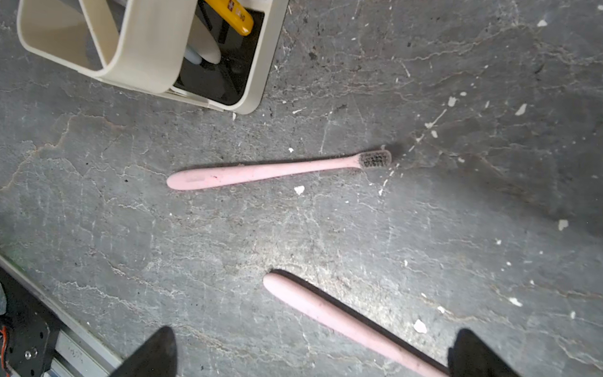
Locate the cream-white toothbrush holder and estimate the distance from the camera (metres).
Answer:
[156, 1], 0.138 metres

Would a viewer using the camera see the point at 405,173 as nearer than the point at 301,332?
Yes

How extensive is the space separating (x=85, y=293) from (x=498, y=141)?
37.4 cm

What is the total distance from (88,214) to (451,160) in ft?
1.070

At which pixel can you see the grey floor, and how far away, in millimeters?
[570,120], 161 millimeters

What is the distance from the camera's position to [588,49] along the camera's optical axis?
155 millimetres

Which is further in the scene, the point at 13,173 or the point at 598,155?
the point at 13,173

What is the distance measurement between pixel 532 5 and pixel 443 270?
15.1 centimetres

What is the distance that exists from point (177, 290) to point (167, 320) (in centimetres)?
2.7

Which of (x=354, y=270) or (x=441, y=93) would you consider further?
(x=354, y=270)

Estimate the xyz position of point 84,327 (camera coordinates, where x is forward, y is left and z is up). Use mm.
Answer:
(333, 208, -123)

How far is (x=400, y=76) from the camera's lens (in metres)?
0.196

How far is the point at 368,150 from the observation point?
0.207 m

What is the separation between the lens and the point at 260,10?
21.4 centimetres

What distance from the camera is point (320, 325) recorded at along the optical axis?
23.1cm

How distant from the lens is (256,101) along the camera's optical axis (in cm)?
23.3

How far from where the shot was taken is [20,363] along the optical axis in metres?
0.360

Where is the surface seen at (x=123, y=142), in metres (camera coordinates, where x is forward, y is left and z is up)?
(0.299, 0.161, 0.040)

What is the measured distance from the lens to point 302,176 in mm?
229
